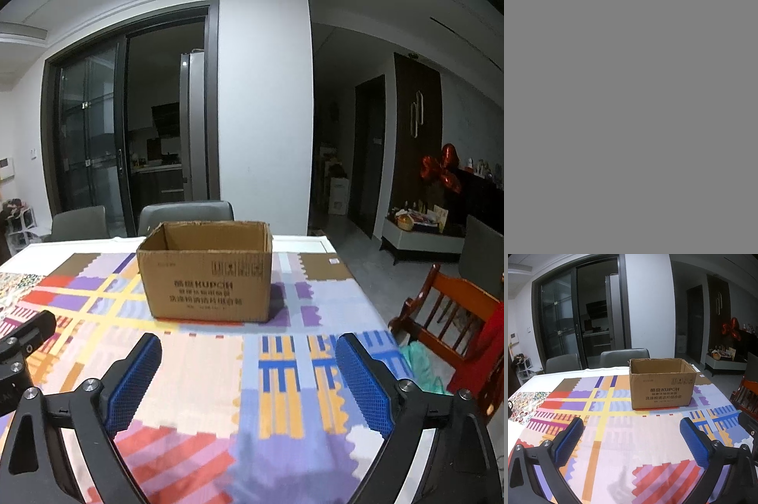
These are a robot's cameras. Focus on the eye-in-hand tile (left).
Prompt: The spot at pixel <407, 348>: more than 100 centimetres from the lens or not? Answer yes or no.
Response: no

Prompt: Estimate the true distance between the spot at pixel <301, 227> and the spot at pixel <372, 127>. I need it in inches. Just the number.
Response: 83.5

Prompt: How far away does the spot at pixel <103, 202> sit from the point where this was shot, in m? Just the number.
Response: 1.675

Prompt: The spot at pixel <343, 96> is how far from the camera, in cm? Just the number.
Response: 307.6

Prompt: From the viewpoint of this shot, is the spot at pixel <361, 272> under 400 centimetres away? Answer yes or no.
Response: yes

